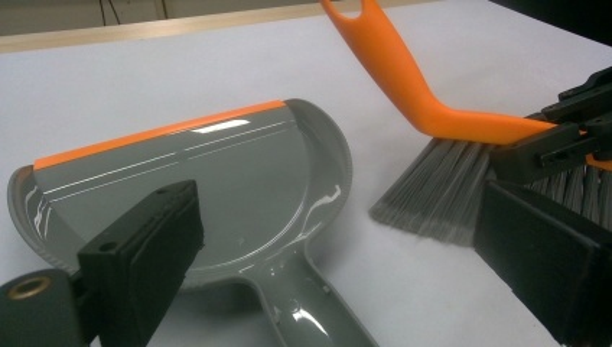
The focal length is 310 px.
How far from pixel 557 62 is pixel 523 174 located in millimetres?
351

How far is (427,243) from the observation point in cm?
18.6

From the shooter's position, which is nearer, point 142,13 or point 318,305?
point 318,305

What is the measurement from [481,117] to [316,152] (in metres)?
0.104

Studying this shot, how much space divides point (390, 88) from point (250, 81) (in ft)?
0.523

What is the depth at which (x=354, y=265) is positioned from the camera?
0.171 m

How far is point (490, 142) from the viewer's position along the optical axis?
0.174 meters

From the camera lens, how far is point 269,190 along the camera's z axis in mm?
200

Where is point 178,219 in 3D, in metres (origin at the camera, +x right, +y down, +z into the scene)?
(-0.032, 0.011, 0.078)

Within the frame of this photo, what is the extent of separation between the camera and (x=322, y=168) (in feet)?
0.692

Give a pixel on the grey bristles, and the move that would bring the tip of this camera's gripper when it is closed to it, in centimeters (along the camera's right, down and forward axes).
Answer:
(433,195), offset (6.9, 0.6, 7.9)

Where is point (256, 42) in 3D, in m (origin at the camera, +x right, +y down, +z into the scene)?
(-0.056, -0.147, 0.351)

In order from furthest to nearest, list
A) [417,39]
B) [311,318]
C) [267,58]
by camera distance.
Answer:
[417,39], [267,58], [311,318]

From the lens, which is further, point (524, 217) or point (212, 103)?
point (212, 103)

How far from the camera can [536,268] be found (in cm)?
6.9

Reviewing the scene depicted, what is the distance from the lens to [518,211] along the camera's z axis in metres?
0.073

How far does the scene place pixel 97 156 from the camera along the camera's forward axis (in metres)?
0.199

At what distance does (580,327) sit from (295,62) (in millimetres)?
310
